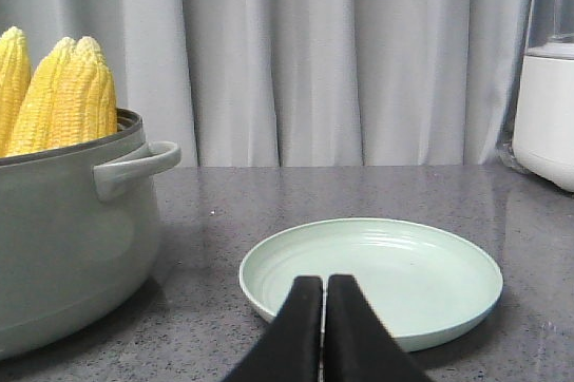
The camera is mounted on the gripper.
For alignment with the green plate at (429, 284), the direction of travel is right.
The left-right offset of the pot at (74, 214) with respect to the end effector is 15 cm to the left.
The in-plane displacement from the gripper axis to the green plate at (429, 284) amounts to 9 cm to the right and 15 cm down.
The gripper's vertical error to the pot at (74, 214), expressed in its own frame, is 6 cm down.
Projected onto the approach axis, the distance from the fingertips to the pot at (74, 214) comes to 20 cm.
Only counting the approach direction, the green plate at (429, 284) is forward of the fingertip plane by 26 cm.
